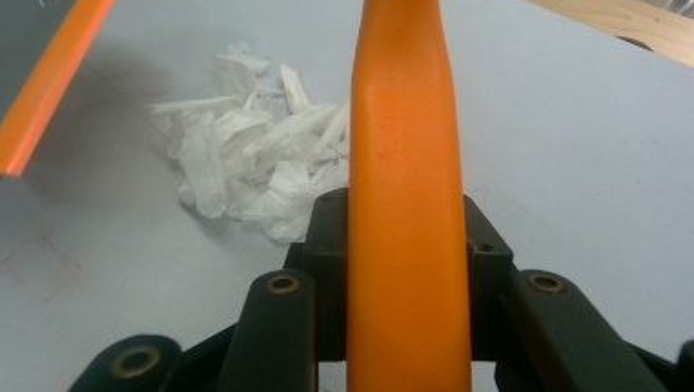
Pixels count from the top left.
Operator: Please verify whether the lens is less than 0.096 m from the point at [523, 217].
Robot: no
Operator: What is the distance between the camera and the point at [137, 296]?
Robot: roughly 0.213 m
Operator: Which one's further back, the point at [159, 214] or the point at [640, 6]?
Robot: the point at [640, 6]
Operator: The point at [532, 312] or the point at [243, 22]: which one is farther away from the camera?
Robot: the point at [243, 22]
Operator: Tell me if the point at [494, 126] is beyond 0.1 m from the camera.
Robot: yes
